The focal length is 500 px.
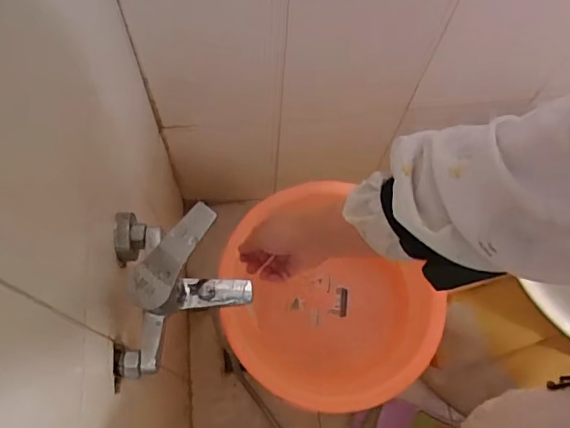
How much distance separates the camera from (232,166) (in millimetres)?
1036

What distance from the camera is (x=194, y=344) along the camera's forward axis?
3.619ft

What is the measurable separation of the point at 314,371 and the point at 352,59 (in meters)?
0.52

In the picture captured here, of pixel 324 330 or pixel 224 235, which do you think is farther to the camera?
pixel 224 235

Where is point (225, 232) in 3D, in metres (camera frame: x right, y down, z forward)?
(-0.140, 0.043, 1.160)

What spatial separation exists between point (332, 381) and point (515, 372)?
0.37 m

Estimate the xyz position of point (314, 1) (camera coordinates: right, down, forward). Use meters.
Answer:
(0.041, -0.303, 0.718)

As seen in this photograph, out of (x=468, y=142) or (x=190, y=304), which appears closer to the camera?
(x=468, y=142)

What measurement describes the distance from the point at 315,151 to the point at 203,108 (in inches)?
9.91

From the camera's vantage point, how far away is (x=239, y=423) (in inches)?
42.86

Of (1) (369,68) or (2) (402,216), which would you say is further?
(1) (369,68)

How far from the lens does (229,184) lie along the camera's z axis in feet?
3.59

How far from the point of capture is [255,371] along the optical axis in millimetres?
778

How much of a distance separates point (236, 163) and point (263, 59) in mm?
264

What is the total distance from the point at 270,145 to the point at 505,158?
27.03 inches

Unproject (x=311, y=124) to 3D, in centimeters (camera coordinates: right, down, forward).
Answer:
(5.0, -17.1, 96.0)

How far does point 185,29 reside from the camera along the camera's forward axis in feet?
2.41

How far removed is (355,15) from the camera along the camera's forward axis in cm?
75.3

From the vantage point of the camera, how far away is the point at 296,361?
2.764 ft

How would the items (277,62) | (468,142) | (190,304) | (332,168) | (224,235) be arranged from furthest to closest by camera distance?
(224,235)
(332,168)
(277,62)
(190,304)
(468,142)

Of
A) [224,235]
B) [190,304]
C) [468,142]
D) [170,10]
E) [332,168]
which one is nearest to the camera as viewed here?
[468,142]

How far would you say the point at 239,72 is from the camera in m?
0.83

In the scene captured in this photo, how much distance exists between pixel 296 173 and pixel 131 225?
53.2 centimetres
